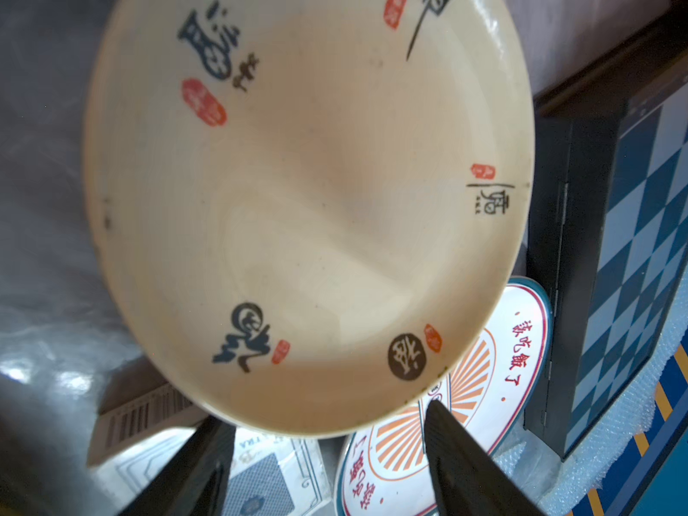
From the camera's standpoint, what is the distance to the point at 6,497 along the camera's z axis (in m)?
0.084

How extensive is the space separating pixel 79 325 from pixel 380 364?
9.5 centimetres

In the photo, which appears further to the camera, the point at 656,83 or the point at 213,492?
the point at 656,83

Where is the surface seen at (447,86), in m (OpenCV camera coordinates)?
(0.036, -0.056, 0.102)

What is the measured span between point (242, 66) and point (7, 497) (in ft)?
0.451

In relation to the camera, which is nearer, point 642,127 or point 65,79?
point 65,79

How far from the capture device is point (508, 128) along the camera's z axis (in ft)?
0.368

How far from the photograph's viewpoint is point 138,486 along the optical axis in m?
0.086

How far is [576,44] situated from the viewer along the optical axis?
0.487 feet

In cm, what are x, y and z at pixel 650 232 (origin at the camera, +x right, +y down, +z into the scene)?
(18.9, -1.5, 18.7)

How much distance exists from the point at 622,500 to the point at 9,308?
0.968m

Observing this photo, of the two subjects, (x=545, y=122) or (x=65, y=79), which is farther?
(x=545, y=122)

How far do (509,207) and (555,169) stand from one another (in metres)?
0.057

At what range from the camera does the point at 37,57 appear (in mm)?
59

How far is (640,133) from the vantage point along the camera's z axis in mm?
135

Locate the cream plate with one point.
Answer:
(308,201)

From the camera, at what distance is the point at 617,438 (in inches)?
19.50

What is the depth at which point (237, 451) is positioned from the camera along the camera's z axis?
0.330 feet
